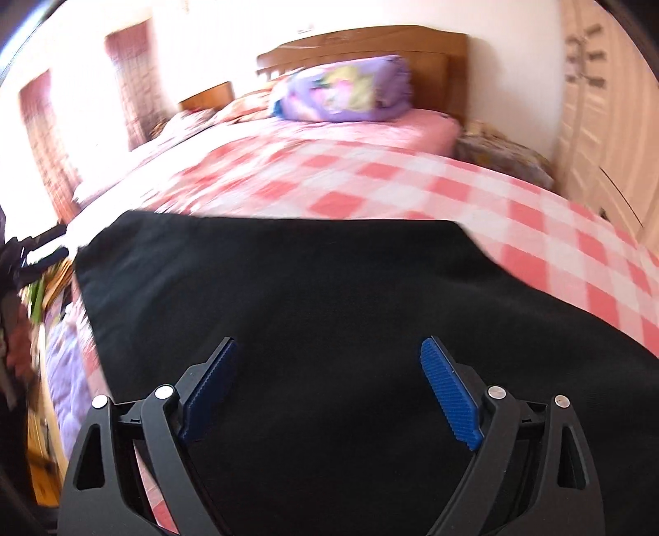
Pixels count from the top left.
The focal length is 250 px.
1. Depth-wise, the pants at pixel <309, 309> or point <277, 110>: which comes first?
pants at pixel <309, 309>
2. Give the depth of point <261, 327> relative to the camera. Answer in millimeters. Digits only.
186
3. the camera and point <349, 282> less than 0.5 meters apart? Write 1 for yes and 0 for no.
1
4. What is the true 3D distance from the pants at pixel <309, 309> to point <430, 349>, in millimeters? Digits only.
107
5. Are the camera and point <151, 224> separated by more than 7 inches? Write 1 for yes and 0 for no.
1
